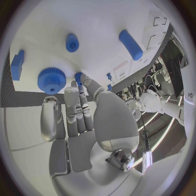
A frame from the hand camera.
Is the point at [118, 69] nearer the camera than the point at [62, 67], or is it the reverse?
the point at [62, 67]
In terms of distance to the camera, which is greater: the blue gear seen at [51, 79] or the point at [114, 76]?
the point at [114, 76]
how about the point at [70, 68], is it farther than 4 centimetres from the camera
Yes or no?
yes
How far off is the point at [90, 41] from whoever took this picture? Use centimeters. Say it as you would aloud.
seven centimetres
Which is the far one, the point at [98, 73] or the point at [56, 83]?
the point at [98, 73]
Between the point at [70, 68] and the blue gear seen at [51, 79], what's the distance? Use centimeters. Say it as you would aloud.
four centimetres
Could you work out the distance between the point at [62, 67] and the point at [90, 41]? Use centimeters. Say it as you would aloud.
six centimetres
